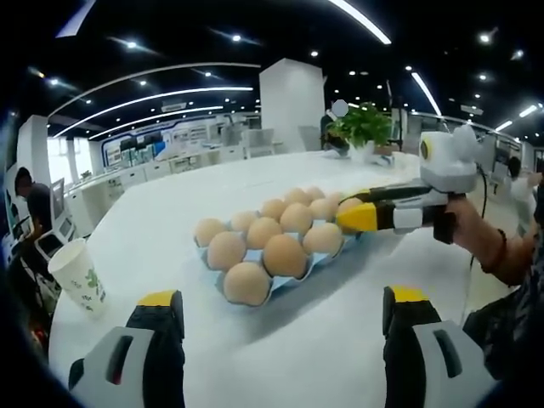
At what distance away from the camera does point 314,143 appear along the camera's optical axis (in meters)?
1.73

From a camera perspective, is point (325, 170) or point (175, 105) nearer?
point (325, 170)

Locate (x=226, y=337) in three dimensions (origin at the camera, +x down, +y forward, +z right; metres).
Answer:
(0.115, 0.123, -0.047)

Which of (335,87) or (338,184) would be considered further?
(335,87)

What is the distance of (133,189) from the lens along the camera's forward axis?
2.277ft

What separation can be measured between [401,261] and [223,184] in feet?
1.84

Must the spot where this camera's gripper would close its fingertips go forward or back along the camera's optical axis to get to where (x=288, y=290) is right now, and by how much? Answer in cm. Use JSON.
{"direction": "forward", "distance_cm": 5.4}

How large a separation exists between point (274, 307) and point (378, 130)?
948 millimetres

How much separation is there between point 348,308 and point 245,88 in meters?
5.71

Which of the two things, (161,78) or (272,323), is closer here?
(272,323)

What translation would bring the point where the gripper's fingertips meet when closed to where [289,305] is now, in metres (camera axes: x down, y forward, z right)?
(0.046, 0.034, 0.012)

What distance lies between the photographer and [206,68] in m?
3.12

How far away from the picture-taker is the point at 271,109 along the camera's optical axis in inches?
143.48

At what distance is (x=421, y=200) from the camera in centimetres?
15.0

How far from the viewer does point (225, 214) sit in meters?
0.37

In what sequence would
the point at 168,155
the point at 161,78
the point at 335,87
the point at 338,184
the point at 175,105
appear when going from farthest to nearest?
the point at 175,105, the point at 335,87, the point at 161,78, the point at 168,155, the point at 338,184

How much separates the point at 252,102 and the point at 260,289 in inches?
240.65

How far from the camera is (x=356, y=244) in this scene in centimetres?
24.4

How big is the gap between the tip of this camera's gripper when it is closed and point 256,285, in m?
0.02

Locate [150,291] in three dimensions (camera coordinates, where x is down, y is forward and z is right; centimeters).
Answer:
(10.5, 16.2, -16.0)

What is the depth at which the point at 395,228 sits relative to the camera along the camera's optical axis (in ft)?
0.53

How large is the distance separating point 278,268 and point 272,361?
85 mm

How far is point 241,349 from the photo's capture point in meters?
0.11

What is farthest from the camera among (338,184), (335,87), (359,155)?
(335,87)

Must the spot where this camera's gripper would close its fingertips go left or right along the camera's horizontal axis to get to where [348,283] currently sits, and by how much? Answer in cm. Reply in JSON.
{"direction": "right", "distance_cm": 8.0}

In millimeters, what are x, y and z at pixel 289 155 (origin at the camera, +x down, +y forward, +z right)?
(-335, 1148, 65)

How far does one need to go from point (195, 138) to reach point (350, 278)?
6116 millimetres
